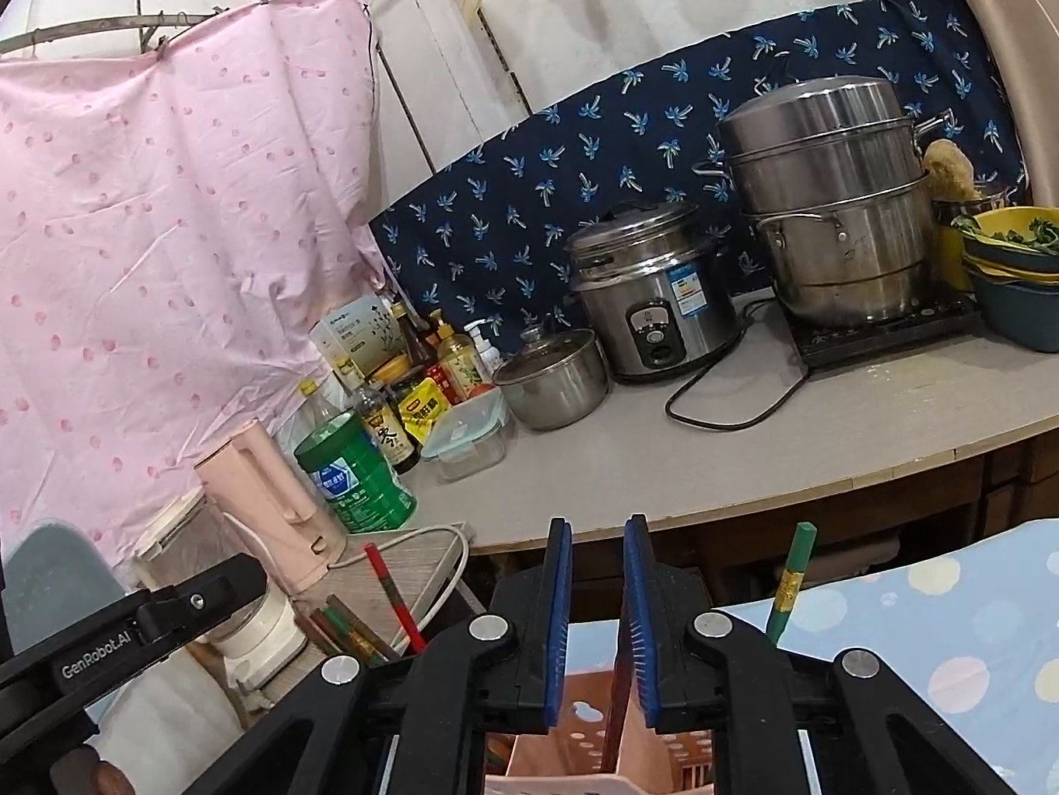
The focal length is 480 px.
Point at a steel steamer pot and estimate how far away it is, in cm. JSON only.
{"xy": [823, 160], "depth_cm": 46.5}
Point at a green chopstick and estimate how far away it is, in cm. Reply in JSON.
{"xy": [806, 536], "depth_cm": 17.8}
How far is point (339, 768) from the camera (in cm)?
4.6
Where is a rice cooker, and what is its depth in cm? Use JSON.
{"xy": [650, 286], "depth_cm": 69.3}
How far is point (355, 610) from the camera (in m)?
0.498
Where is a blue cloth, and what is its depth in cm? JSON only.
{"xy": [473, 241], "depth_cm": 102.2}
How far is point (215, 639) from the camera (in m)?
0.421
